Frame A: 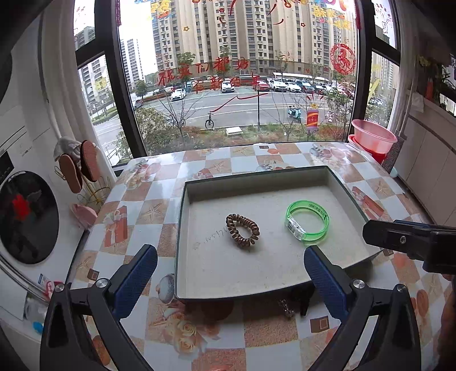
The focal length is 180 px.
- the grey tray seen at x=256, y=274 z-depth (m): 0.214
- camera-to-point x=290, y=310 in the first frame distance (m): 0.172
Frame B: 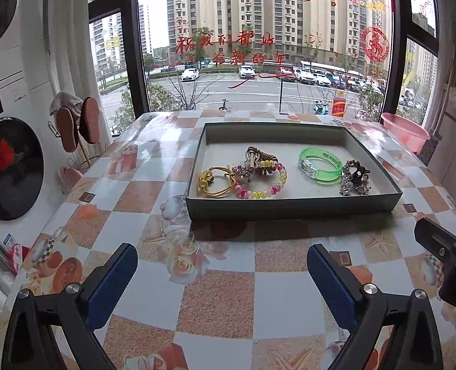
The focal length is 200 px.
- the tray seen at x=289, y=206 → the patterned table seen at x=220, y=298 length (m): 0.117
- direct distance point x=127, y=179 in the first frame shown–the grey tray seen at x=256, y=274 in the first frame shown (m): 0.389
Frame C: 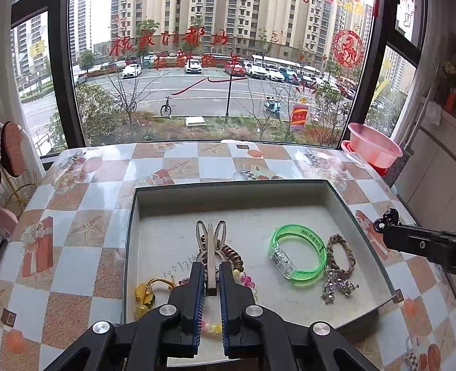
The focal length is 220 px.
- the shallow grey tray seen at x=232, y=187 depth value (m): 0.289
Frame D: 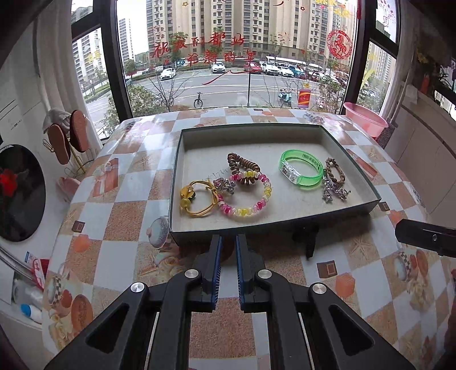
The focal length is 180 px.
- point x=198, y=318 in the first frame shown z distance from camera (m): 0.176
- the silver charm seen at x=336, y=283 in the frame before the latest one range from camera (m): 0.215
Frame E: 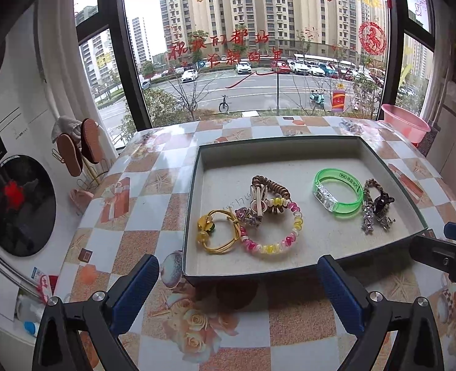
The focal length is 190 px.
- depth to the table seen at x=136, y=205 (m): 0.269
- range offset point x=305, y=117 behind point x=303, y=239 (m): 0.237
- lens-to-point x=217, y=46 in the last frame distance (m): 0.863
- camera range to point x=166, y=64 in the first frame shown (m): 0.805
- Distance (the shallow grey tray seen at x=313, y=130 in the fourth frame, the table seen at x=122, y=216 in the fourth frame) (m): 0.384
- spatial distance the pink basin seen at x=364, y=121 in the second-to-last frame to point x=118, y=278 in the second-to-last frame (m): 1.367
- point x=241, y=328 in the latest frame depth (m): 0.136
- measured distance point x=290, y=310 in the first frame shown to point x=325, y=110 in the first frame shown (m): 1.356
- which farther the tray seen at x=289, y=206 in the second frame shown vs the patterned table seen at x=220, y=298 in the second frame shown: tray
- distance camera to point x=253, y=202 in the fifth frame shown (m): 0.212
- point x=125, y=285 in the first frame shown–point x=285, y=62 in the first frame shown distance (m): 1.248
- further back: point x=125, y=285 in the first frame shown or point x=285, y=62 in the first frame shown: point x=285, y=62 in the first frame shown
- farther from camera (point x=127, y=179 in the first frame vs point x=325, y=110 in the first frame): point x=325, y=110 in the first frame
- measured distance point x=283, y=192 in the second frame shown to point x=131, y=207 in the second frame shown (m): 0.204
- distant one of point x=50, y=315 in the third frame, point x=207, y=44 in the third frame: point x=207, y=44 in the third frame
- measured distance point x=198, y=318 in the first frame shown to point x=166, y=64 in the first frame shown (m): 1.192
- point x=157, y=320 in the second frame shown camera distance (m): 0.141
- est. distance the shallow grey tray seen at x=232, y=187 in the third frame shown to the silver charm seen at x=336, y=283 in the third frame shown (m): 0.183
